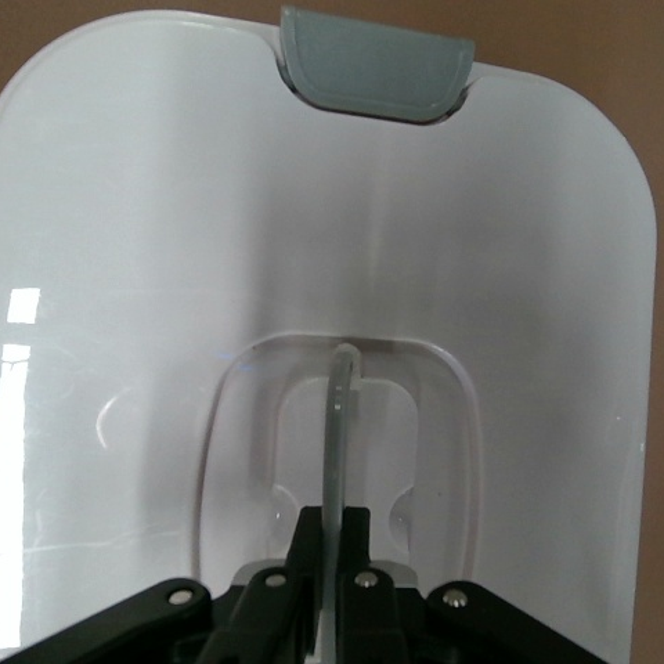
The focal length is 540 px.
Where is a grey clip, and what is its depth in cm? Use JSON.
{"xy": [349, 65], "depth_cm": 18.5}
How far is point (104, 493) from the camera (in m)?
0.182
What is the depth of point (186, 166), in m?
0.185
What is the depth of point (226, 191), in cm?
19.0
